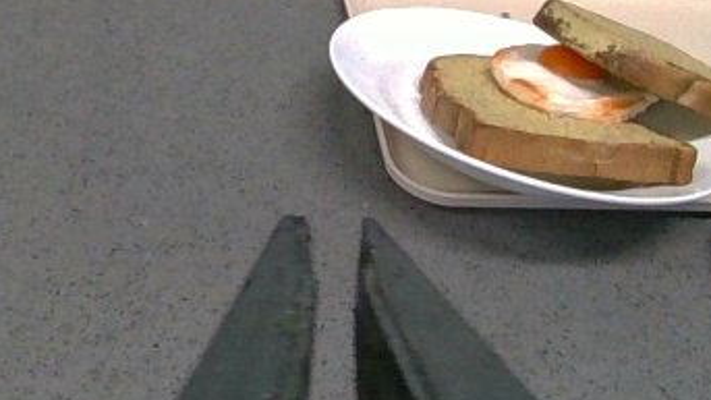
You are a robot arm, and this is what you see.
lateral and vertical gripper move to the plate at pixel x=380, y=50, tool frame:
right 79 mm / down 175 mm
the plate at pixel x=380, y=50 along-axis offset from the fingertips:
393 mm
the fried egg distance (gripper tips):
395 mm
